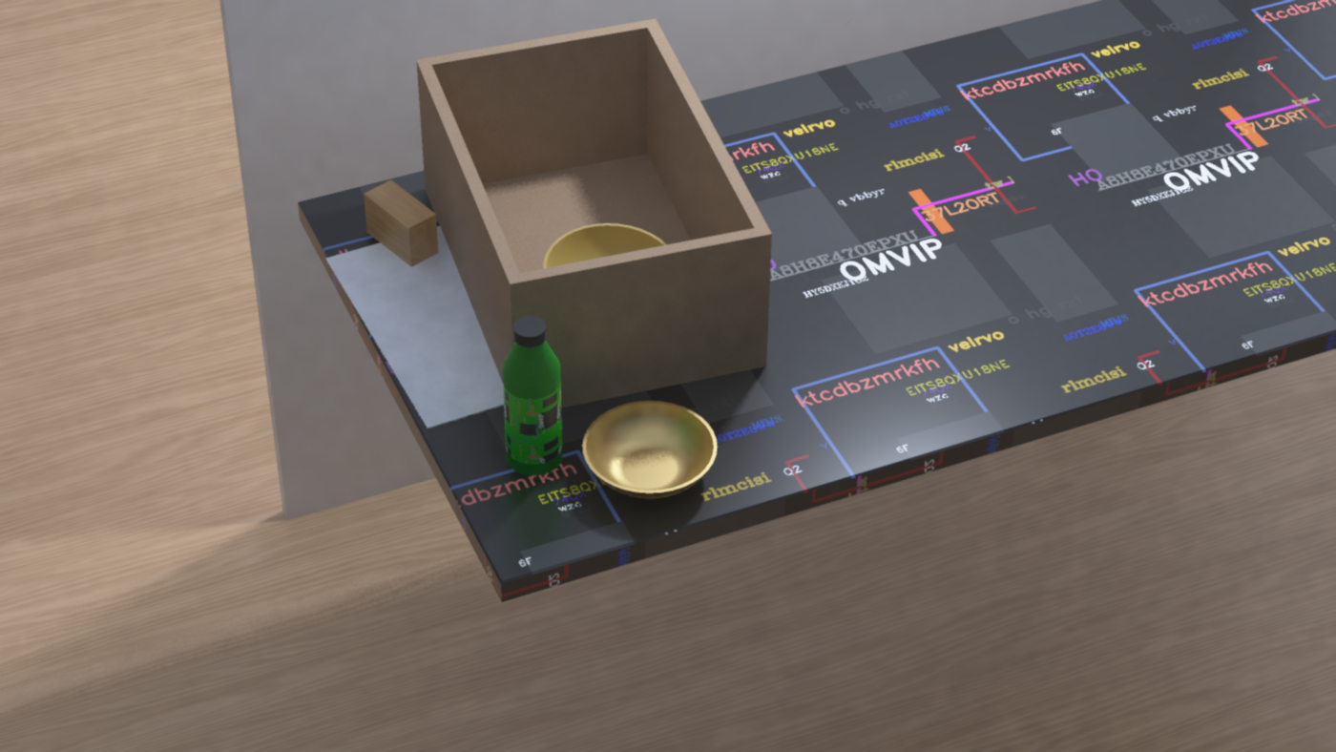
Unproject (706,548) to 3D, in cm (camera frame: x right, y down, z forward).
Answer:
(4.9, 21.9, 345.9)

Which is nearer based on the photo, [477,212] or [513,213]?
[477,212]

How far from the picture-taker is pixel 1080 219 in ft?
9.54

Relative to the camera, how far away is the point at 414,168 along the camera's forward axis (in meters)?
3.21

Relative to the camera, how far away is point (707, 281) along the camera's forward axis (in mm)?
2630

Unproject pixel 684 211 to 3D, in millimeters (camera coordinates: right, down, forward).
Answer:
(18, -174, 2874)

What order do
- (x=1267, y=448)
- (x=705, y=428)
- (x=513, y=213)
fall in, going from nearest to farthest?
(x=705, y=428) < (x=513, y=213) < (x=1267, y=448)

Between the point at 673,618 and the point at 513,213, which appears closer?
the point at 513,213

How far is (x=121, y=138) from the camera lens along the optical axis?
409.6 centimetres

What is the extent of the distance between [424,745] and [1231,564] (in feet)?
3.43

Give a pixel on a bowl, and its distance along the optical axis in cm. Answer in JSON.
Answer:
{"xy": [649, 449], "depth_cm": 263.2}

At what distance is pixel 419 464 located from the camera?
138.75 inches

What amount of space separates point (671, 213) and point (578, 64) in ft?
0.61

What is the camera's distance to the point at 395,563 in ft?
11.27

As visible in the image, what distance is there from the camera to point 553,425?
257.6 centimetres

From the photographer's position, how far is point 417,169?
3.22 metres

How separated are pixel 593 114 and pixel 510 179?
11.5 cm

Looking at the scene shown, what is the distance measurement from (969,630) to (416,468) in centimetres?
74.3
